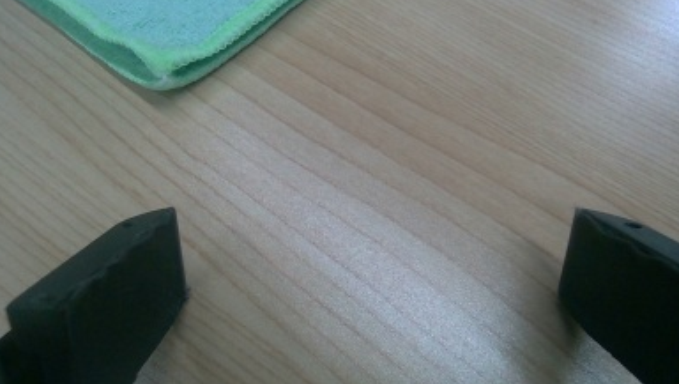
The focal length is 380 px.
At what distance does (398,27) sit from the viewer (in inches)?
5.49

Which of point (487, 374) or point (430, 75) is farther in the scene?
point (430, 75)

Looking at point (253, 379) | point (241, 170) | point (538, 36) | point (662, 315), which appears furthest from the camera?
point (538, 36)

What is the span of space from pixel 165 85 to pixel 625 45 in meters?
0.157

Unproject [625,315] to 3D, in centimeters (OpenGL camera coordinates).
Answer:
(5.2, -2.3, -7.0)

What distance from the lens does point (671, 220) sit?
0.348ft

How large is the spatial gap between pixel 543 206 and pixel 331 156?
62 mm

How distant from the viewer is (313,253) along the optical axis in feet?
0.331

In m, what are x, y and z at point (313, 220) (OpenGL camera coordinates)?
(-0.007, -0.008, -0.105)

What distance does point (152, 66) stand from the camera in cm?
11.5

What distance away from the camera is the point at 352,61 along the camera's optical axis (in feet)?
0.432

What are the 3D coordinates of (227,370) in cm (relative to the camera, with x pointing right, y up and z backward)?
(-2.6, -4.2, -8.8)

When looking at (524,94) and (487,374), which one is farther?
(524,94)

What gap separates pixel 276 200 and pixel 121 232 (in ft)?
0.143

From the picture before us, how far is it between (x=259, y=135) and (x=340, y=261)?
0.047 metres

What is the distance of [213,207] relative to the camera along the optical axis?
0.349 ft

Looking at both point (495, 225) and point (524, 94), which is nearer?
point (495, 225)

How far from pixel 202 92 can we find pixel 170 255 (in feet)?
0.218

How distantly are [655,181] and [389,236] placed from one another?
0.080 m

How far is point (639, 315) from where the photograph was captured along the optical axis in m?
0.067

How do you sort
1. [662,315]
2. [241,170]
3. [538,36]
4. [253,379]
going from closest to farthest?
[662,315]
[253,379]
[241,170]
[538,36]

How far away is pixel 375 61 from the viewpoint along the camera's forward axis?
5.19 inches

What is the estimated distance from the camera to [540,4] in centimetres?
14.6
